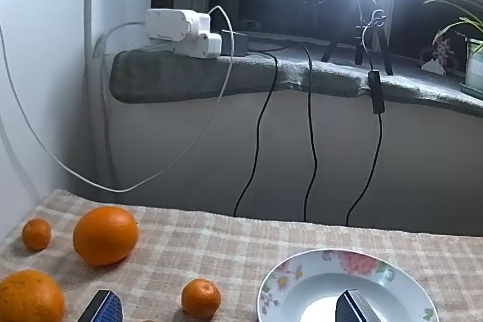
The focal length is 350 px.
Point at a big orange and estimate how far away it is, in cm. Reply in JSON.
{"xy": [105, 236], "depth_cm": 35.2}
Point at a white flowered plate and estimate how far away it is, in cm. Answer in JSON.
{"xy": [296, 297], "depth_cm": 32.9}
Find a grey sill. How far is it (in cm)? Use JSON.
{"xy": [140, 76], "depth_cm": 54.1}
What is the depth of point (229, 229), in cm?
45.0
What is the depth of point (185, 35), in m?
0.478
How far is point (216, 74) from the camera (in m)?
0.522
